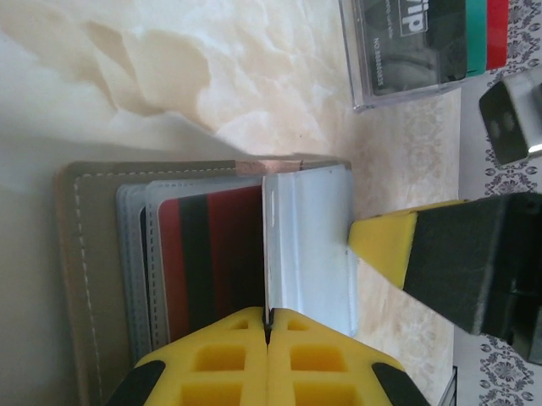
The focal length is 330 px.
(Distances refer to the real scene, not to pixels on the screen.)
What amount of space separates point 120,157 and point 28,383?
0.055 meters

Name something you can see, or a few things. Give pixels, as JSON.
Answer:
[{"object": "clear case", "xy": [419, 46]}, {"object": "clear sleeve leaf", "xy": [309, 245]}]

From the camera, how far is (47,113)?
0.073 metres

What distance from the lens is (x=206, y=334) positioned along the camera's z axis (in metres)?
0.074

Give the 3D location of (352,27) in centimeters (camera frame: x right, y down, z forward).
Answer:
(5.2, -10.6, 19.5)

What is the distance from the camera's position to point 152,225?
8.8 centimetres

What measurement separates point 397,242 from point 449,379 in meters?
0.506

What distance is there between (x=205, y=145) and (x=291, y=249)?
2.35 inches

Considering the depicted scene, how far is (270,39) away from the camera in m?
0.138

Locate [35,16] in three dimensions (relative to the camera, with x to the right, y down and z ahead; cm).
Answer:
(-5.0, -4.1, 7.1)

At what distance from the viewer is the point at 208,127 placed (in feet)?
0.366

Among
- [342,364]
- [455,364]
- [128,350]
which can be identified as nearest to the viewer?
[342,364]

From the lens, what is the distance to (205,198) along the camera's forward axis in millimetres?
99

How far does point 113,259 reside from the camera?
86 millimetres

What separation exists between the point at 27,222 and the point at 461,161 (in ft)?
2.170

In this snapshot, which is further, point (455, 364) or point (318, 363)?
point (455, 364)

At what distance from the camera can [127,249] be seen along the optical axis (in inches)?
3.39
